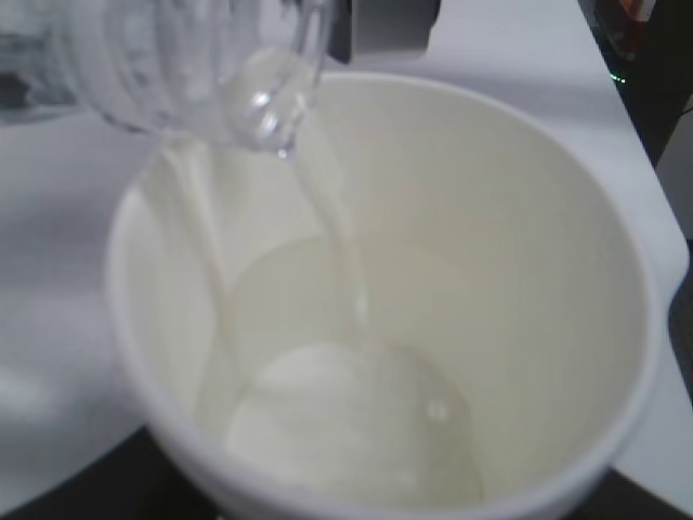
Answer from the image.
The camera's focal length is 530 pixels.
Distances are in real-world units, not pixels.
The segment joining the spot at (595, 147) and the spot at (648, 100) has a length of 107.7 centimeters.
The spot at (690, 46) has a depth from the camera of 104.2 centimeters.
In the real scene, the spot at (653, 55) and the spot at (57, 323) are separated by 134.5 centimeters, point to point.
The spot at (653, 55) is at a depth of 119.6 centimeters.
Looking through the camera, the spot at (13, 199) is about 25.8 centimeters away.
